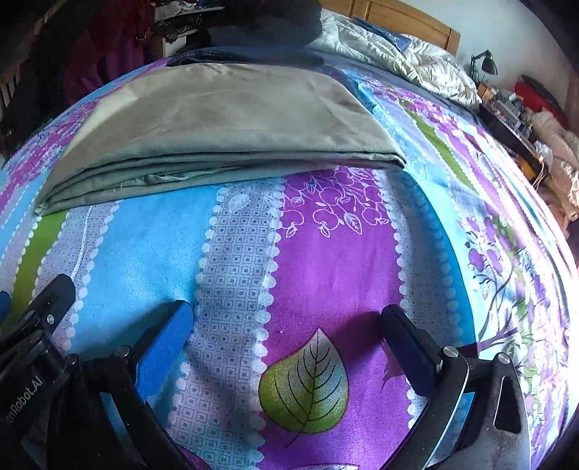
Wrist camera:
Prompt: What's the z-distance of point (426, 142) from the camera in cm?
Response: 28 cm

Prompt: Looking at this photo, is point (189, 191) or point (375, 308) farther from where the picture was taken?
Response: point (189, 191)

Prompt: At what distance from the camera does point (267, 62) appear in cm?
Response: 34 cm

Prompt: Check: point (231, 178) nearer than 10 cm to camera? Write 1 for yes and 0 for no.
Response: 0

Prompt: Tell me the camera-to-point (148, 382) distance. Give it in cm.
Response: 6 cm

